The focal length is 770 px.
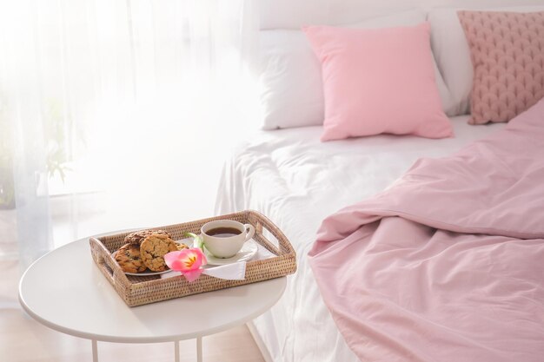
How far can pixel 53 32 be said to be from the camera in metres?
2.46

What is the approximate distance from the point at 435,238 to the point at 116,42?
1.41 metres

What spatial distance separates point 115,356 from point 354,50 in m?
1.20

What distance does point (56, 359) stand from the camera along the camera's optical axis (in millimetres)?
2211

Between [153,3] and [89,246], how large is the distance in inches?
45.5

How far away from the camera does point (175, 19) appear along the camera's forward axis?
2611 millimetres

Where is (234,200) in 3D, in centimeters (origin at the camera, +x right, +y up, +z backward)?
(-12, -6, -241)

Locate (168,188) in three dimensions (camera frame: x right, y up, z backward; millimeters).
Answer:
(-378, -28, -2785)

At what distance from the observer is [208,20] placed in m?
2.64

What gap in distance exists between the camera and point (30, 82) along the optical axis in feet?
8.07

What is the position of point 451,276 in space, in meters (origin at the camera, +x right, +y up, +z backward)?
(0.34, -0.18, -1.44)

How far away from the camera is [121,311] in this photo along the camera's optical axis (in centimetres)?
139

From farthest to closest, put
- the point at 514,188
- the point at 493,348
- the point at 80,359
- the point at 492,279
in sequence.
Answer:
the point at 80,359 > the point at 514,188 > the point at 492,279 > the point at 493,348

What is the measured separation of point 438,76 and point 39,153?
1369mm

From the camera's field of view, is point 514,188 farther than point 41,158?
No

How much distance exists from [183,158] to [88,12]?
0.61 meters

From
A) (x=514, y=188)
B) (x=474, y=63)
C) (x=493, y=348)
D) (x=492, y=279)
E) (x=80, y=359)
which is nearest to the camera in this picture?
(x=493, y=348)

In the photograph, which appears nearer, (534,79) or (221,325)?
(221,325)

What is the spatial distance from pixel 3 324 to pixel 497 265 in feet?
5.38

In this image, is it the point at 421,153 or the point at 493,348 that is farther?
the point at 421,153

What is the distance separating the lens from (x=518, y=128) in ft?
7.59

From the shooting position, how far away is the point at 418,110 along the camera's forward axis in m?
2.43

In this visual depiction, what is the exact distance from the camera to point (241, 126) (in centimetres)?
276
